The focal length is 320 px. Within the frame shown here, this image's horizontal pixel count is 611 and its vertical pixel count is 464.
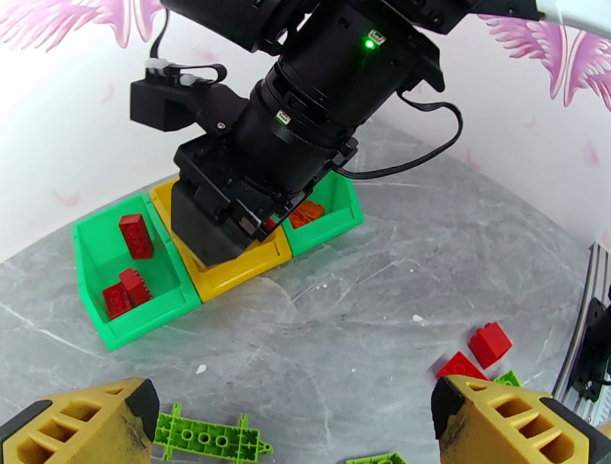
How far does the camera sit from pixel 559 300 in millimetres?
353

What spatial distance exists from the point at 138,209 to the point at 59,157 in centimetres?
23.4

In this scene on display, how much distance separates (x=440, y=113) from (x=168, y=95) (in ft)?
2.33

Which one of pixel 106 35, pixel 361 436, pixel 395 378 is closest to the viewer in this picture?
pixel 361 436

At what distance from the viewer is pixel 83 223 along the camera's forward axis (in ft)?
1.16

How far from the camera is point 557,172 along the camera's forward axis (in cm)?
49.5

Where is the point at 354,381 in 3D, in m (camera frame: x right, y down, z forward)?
(0.059, 0.141, 0.297)

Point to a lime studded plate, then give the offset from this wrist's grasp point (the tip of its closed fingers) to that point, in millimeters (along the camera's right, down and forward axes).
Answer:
(209,436), offset (-78, 121, 142)

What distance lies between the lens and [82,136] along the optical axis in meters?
0.45

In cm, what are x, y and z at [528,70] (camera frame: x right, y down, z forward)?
(49.4, -36.5, 45.4)

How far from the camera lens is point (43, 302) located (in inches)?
13.64

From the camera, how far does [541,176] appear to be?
535 mm

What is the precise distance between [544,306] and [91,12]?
0.85 meters

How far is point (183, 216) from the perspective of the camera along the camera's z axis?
7.46 inches

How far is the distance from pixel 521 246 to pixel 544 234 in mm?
95

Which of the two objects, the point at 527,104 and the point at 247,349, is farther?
the point at 527,104

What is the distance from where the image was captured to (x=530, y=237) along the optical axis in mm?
456

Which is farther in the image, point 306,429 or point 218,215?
point 306,429
